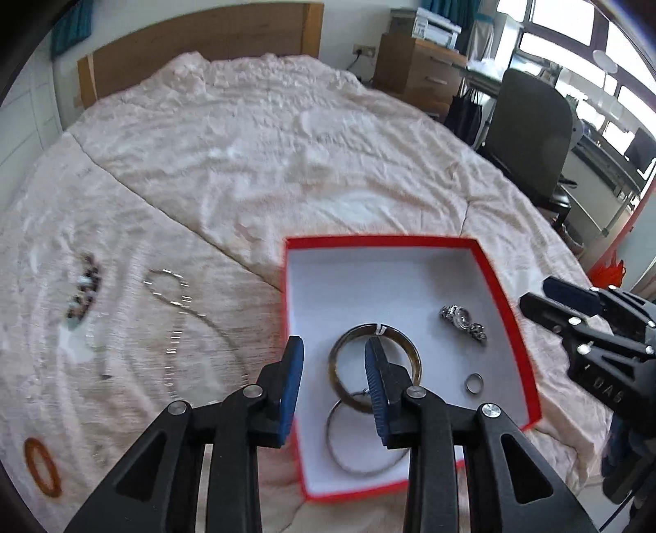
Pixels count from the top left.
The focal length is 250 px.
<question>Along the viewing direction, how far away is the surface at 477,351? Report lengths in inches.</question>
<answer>8.3 inches</answer>
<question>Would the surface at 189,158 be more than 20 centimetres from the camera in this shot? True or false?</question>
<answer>true</answer>
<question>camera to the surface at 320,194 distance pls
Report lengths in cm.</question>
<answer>30.6 centimetres</answer>
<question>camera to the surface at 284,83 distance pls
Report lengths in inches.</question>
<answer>27.5 inches</answer>
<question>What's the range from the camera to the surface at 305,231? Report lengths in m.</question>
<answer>0.269 metres</answer>
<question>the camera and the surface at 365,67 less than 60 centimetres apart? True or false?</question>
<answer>false</answer>
